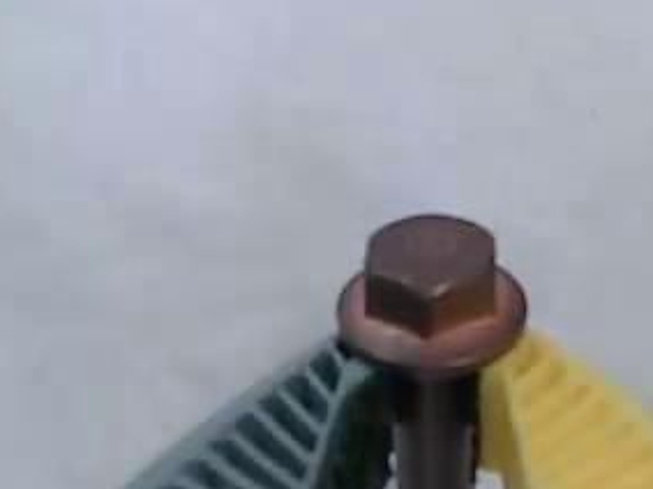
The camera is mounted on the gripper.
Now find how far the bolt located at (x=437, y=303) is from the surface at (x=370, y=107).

Roughly 60 mm.

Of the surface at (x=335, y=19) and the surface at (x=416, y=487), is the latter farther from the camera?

no

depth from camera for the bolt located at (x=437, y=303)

It's roughly 112 mm from the lens.

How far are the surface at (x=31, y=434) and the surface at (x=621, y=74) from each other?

roughly 112 mm

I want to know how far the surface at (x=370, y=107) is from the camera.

165 mm, roughly.

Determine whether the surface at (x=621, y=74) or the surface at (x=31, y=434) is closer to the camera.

the surface at (x=621, y=74)

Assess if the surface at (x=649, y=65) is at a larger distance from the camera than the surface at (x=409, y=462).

yes

